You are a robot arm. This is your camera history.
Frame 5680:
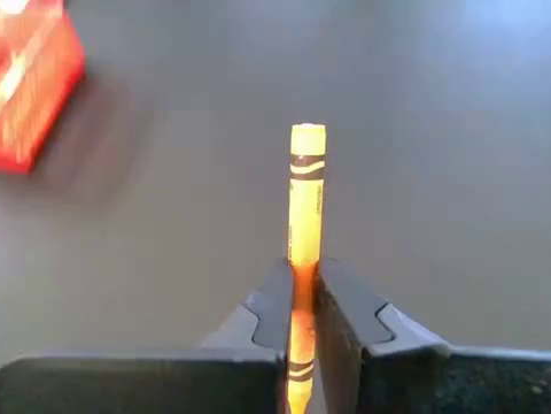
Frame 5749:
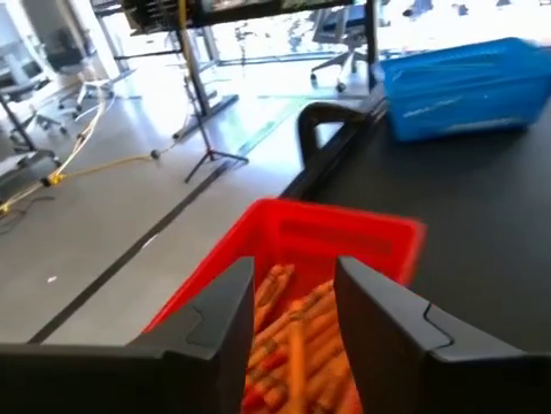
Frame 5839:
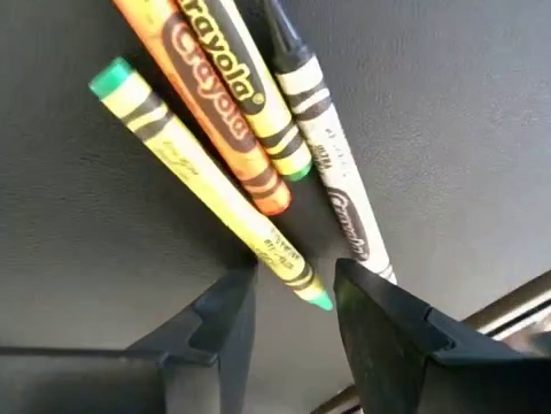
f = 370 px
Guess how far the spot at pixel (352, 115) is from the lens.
0.092 m or so.
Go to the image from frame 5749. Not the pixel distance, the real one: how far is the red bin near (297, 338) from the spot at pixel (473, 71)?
Roughly 0.377 m in a straight line.
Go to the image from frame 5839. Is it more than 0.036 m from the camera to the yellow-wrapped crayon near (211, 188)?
yes
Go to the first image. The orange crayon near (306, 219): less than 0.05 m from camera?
no
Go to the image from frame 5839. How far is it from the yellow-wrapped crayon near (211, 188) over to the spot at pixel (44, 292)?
Close to 0.057 m.
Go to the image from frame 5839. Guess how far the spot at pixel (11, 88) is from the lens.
The spot at pixel (11, 88) sits about 0.066 m away.
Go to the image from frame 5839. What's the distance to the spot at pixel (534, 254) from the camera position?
0.152 m.
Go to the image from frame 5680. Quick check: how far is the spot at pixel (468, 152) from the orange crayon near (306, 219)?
Roughly 0.203 m.
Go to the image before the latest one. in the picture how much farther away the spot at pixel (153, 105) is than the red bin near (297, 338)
By about 3.266 m.
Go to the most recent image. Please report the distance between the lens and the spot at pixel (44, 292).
0.095 m or so.
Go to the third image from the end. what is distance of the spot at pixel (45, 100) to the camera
The depth is 0.304 m.
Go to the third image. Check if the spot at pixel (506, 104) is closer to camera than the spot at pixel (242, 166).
no
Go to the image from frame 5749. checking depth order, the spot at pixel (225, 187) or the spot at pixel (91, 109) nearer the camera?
The spot at pixel (225, 187) is nearer the lens.
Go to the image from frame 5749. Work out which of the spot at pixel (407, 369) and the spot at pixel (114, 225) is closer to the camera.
Going with the spot at pixel (407, 369).
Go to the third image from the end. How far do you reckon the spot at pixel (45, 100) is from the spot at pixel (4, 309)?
roughly 0.174 m
